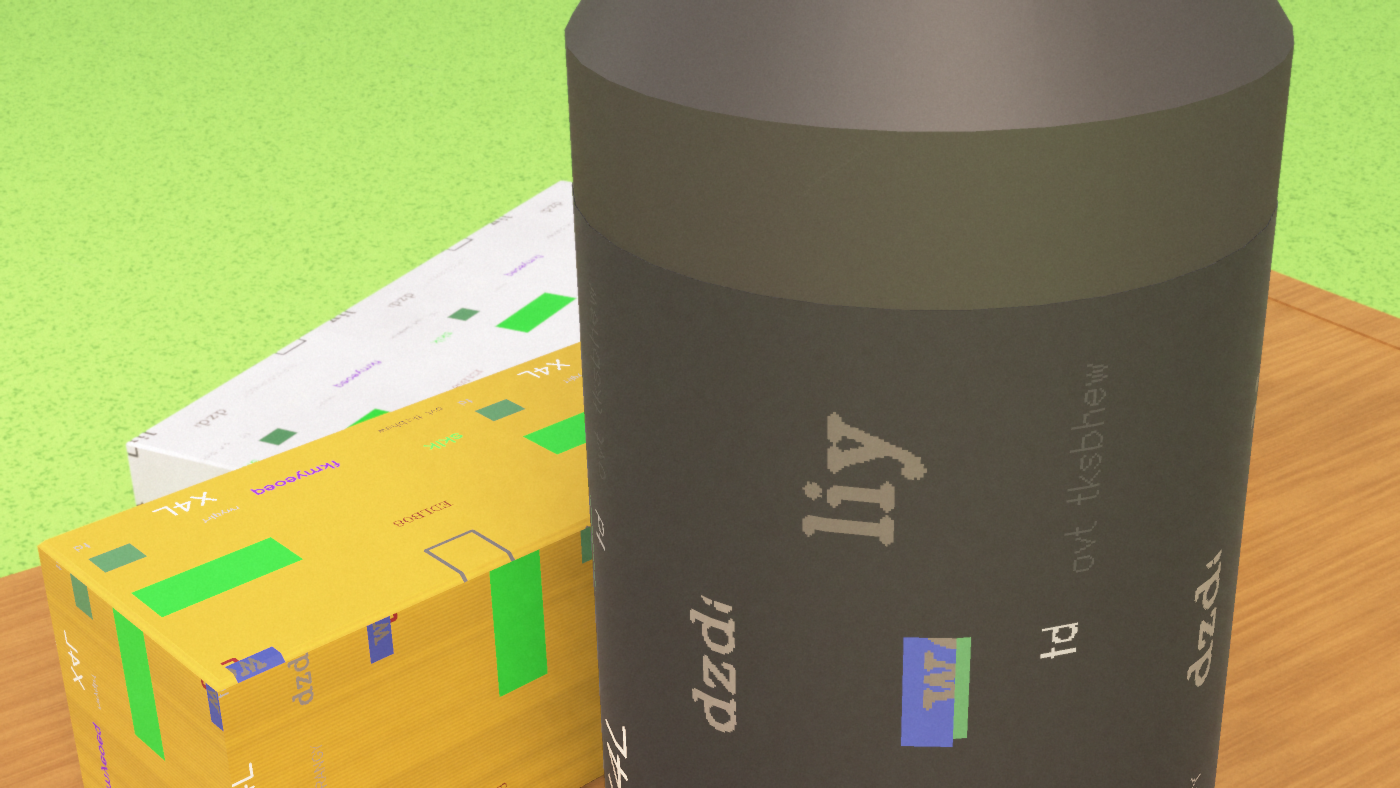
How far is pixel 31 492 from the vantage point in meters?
0.747

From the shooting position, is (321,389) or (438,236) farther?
(438,236)

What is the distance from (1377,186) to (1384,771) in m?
0.823

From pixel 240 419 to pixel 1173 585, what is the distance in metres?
0.536

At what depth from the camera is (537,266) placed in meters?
0.797

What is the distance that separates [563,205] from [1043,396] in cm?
70.8

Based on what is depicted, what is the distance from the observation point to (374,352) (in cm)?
72.4

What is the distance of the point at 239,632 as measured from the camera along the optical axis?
215 mm

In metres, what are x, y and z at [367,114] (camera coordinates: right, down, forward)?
(-0.197, -0.166, 1.168)

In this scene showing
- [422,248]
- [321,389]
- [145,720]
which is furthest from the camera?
[422,248]

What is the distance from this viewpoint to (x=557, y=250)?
812 millimetres

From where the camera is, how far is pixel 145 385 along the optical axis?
2.729 ft

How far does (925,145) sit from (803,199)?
1.1cm

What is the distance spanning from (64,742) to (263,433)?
0.409 metres

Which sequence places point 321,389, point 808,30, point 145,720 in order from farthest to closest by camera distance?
point 321,389, point 145,720, point 808,30

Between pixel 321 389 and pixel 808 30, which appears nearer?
pixel 808 30

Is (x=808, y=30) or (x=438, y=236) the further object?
(x=438, y=236)

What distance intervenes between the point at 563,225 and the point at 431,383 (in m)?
0.160

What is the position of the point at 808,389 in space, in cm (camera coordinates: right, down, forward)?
(0.9, 0.0, 16.5)

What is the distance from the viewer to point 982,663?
17.4 cm

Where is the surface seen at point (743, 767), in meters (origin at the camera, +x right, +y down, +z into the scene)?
(0.004, 0.035, 0.185)

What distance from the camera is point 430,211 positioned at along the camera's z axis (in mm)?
1015

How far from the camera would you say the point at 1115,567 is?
173 mm
